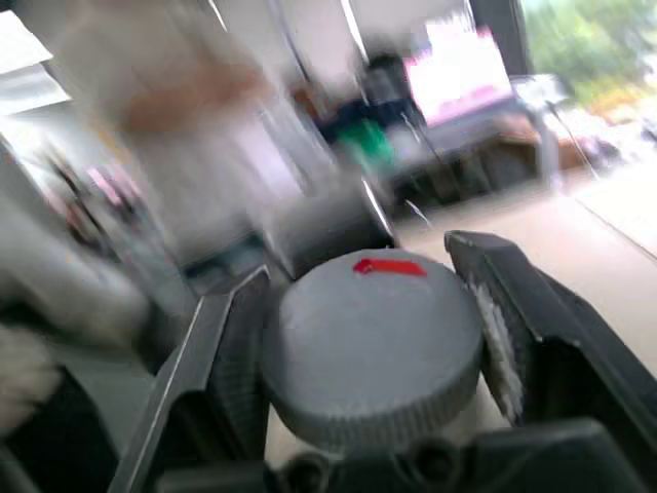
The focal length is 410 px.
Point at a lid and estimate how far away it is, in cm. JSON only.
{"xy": [372, 345], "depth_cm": 7.7}
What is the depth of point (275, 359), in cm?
8.0
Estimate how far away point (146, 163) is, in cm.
101.1
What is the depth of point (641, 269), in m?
0.382
